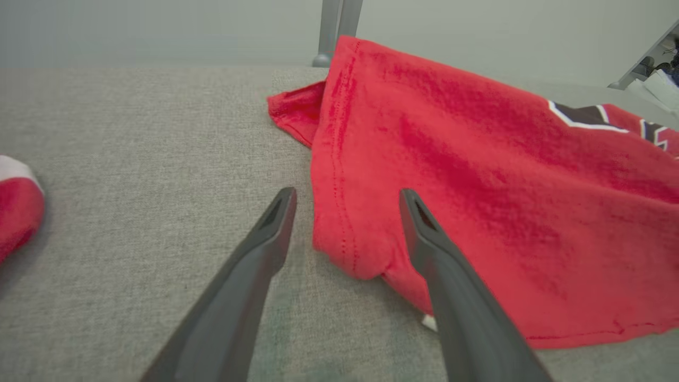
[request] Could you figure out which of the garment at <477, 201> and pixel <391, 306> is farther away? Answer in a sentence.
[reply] Comparing the garment at <477, 201> with pixel <391, 306>, the object at greater depth is the garment at <477, 201>.
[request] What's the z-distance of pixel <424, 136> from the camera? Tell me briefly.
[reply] The depth of pixel <424, 136> is 6.5 inches.
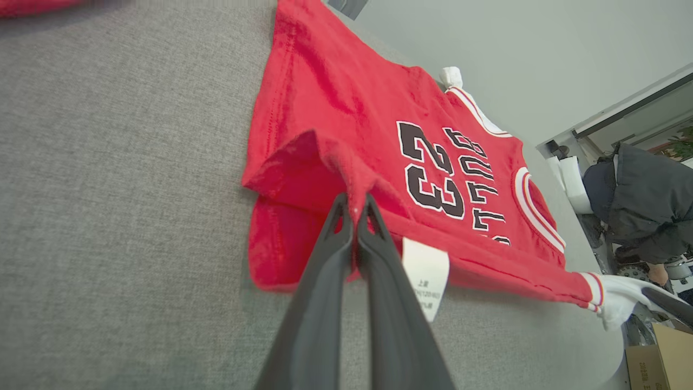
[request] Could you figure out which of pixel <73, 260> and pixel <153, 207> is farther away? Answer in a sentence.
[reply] Comparing pixel <73, 260> with pixel <153, 207>, the object at greater depth is pixel <153, 207>.
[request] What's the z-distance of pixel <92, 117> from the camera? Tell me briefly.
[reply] The depth of pixel <92, 117> is 5.0 inches.
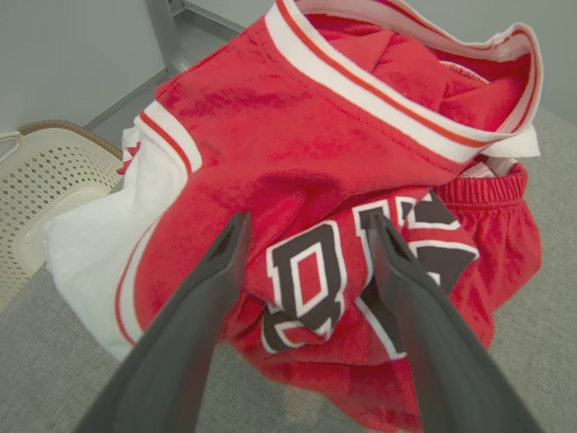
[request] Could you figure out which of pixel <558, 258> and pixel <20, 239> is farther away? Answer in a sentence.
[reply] Comparing pixel <558, 258> with pixel <20, 239>, the object at greater depth is pixel <20, 239>.
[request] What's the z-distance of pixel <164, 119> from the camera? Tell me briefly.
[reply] The depth of pixel <164, 119> is 5.6 inches.
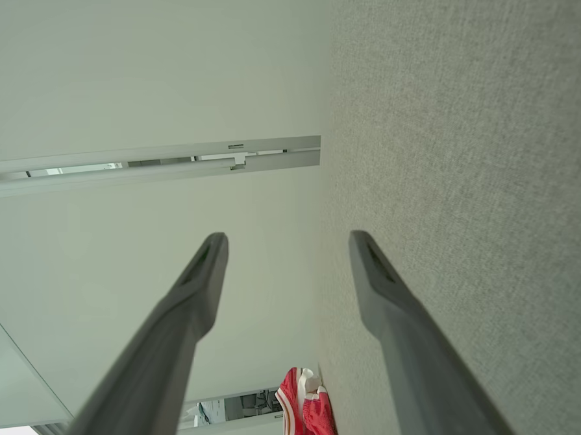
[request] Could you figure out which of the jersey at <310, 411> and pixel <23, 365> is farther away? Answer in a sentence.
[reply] Comparing the jersey at <310, 411> with pixel <23, 365>, the object at greater depth is pixel <23, 365>.
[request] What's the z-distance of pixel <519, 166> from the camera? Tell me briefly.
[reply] The depth of pixel <519, 166> is 5.3 inches.
